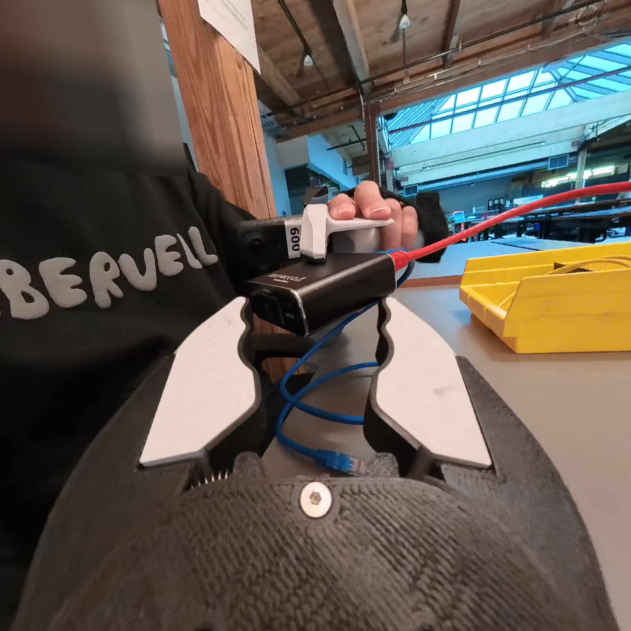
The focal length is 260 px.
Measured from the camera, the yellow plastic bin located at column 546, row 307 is 30 cm away.
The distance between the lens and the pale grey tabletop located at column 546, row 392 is 26 cm.
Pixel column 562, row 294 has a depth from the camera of 30 cm.
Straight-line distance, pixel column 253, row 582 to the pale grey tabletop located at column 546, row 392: 33 cm.
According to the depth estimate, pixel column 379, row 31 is 348 cm from the camera.
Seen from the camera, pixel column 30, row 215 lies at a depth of 20 cm.
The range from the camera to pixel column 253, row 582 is 4 cm.
